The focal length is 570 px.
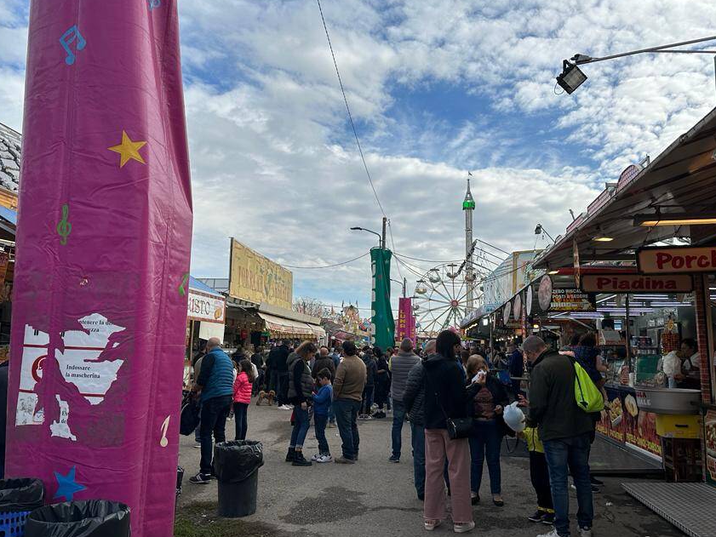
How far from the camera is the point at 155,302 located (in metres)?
4.16

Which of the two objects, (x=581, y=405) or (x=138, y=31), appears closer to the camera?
(x=138, y=31)

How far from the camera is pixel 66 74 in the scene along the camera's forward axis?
3970 millimetres

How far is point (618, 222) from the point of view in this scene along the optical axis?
6.91 metres

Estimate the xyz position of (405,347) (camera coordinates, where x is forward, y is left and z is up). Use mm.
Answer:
(9354, -770, -1282)

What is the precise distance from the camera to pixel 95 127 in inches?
154

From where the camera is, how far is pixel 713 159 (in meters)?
4.62

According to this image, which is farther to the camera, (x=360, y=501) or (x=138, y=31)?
(x=360, y=501)

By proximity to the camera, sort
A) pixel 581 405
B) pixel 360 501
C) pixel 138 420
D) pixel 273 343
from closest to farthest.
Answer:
pixel 138 420, pixel 581 405, pixel 360 501, pixel 273 343

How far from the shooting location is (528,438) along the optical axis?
254 inches

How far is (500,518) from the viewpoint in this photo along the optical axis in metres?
6.20

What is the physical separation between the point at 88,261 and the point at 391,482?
5.45 metres

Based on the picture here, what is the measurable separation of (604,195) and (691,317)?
7.17m

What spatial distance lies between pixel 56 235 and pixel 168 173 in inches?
36.7

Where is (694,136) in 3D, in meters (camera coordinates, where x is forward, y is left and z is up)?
(4.28, -2.50, 0.98)

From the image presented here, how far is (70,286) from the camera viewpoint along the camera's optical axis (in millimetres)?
3821

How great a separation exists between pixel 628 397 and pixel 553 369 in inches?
160

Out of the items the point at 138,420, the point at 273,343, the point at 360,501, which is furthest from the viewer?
the point at 273,343

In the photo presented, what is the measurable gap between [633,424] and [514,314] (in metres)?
4.57

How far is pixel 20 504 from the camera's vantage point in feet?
11.2

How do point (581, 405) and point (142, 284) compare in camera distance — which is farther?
point (581, 405)

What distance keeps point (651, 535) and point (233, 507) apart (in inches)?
162

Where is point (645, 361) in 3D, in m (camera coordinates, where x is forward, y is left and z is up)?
(9.84, -4.86, -1.56)
